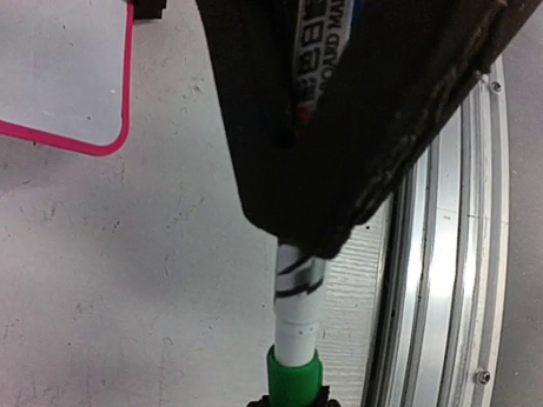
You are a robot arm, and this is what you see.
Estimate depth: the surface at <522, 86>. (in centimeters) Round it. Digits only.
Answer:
32
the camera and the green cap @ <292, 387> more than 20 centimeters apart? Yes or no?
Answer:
no
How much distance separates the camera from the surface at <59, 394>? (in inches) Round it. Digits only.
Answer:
9
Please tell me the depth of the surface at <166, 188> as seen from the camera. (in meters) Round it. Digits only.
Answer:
0.27
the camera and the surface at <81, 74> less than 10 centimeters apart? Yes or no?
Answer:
no
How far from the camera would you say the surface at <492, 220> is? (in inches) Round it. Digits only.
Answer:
11
